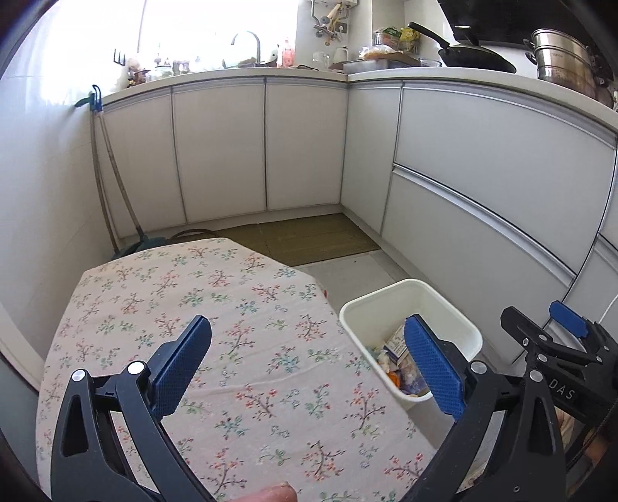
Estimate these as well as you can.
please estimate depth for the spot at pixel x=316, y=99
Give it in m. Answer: 0.929
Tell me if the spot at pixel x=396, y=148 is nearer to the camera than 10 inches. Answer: Nope.
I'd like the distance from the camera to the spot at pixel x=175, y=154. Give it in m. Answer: 0.843
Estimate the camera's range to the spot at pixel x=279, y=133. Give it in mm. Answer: 969
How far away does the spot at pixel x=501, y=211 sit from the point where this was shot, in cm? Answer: 44.4
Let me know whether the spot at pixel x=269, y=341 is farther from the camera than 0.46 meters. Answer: Nope.
